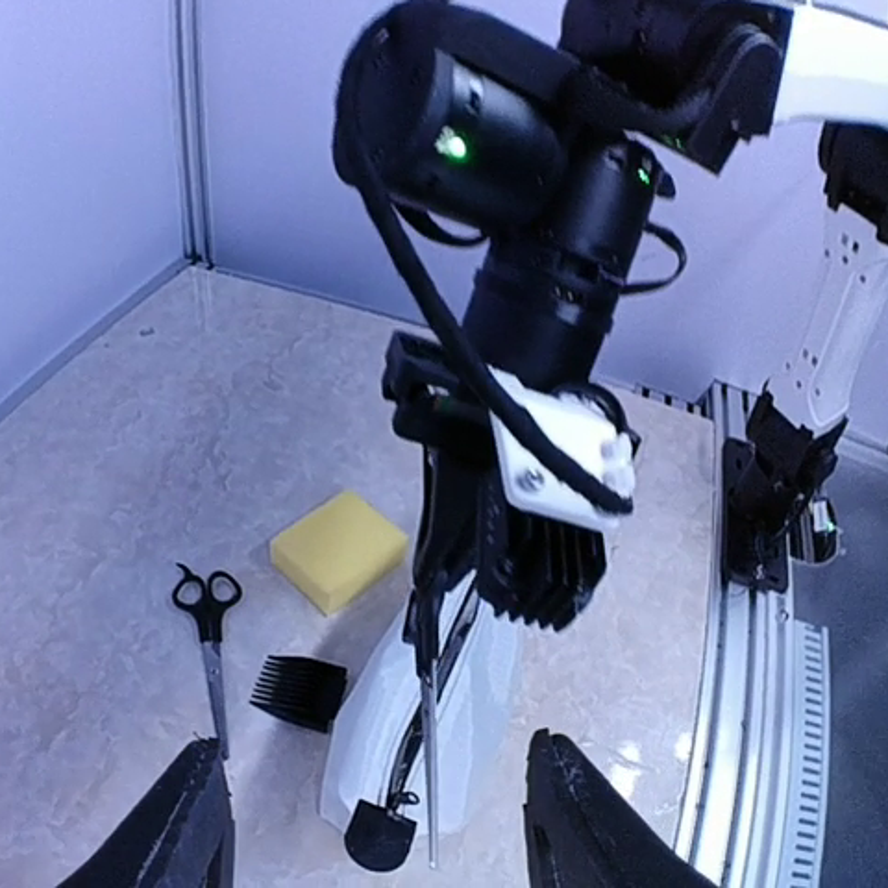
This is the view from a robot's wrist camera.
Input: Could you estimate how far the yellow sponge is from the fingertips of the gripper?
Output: 15.9 inches
